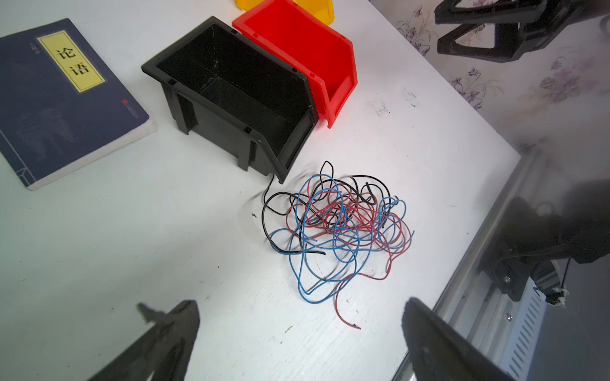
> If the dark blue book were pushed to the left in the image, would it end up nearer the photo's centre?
no
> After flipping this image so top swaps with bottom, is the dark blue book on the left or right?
left
